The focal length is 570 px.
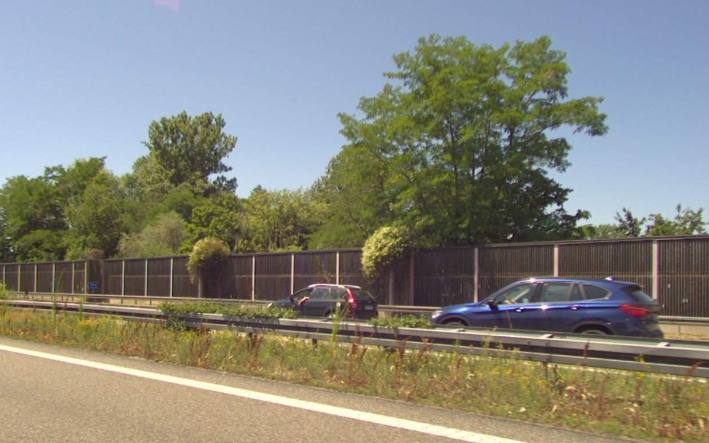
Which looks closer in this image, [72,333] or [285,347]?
[285,347]

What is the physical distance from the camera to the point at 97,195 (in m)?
60.1

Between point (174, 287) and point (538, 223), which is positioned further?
point (174, 287)

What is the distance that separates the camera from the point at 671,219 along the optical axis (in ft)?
117

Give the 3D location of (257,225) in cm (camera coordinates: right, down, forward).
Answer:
(-798, 31, 4663)

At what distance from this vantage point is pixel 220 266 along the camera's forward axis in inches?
1635

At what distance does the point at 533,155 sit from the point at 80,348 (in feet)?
93.7

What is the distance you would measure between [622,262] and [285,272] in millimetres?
19557

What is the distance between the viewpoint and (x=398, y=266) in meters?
32.5

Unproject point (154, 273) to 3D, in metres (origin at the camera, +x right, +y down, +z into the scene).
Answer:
(-16.18, 4.08, 44.97)

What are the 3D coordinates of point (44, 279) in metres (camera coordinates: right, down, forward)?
(-32.09, 5.71, 56.16)

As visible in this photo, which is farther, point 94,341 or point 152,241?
point 152,241

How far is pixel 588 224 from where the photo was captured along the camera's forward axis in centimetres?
3736

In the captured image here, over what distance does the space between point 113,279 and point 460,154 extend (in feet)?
111

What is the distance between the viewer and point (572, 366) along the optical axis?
327 inches

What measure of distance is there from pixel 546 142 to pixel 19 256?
60355mm

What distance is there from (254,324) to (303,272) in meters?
25.6

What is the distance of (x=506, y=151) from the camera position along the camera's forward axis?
31715 millimetres

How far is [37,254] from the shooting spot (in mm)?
59736

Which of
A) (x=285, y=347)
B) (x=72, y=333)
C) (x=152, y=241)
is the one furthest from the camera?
(x=152, y=241)

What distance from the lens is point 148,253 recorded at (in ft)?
151

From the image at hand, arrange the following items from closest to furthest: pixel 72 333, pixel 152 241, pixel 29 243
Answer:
pixel 72 333 < pixel 152 241 < pixel 29 243

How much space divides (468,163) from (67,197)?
55.5m
